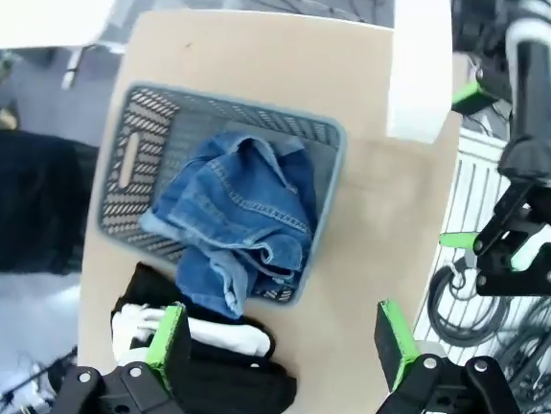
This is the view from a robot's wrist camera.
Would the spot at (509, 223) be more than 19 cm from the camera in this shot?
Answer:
no
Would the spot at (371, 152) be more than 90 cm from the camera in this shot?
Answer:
no
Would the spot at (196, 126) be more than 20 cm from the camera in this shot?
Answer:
yes
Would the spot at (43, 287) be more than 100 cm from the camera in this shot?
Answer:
yes
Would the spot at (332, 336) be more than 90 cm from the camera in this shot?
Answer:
no
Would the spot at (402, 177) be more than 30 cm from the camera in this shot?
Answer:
yes
